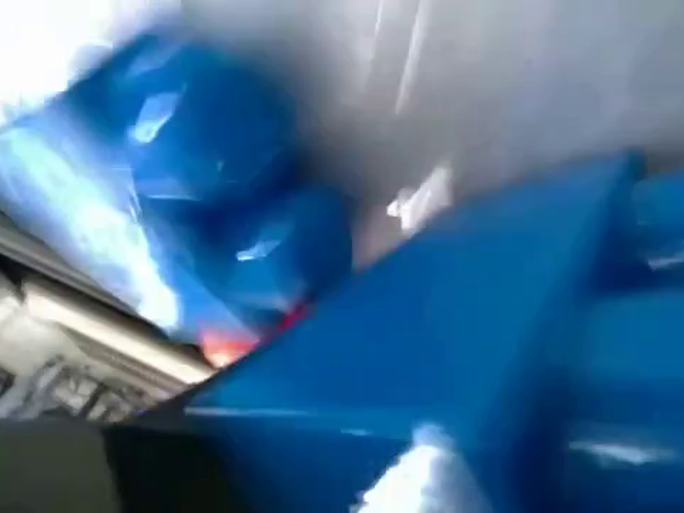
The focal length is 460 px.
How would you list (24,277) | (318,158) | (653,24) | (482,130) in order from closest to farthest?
(653,24) → (482,130) → (318,158) → (24,277)

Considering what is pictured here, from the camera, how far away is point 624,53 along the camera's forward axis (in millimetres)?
61

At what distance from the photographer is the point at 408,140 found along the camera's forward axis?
9.0 cm

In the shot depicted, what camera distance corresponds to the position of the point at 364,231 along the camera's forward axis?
117mm

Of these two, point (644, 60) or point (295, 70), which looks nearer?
point (644, 60)

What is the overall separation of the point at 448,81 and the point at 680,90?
35 mm

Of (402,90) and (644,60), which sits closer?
(644,60)

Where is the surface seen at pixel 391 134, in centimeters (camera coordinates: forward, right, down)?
(9.1, 1.0, -2.4)

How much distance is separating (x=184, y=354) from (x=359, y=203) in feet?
0.565

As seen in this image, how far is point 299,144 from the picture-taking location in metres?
0.103

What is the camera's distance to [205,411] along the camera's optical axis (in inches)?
2.58

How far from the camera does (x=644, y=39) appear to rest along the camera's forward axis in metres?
0.058

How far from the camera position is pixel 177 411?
67mm

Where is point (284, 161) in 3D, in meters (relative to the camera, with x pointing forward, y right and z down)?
(0.101, -0.012, -0.020)

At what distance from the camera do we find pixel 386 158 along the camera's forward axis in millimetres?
96

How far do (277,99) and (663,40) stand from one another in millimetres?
68

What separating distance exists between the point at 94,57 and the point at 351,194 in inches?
2.58

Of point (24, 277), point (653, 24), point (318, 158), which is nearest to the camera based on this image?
point (653, 24)

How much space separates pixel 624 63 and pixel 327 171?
0.206 ft

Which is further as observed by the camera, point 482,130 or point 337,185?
point 337,185

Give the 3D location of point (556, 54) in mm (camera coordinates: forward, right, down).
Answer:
(65, 32, -30)

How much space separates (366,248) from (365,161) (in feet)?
0.095

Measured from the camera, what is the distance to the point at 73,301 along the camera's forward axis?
0.778 ft
